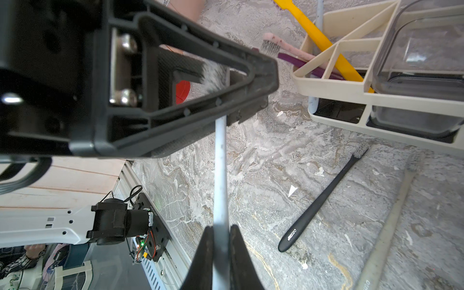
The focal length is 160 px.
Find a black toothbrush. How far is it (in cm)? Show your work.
Location: (293, 233)
Opposite edges: (279, 251), (364, 143)
Apparent span = √((364 - 279)² + (251 - 143)²) = 137 px
Real span ≈ 18.8 cm
Depth = focal length · real span / apparent span = 160 · 18.8 / 137 = 22.0 cm
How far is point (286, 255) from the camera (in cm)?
24.4
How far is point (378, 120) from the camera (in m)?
0.21
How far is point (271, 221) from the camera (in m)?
0.27
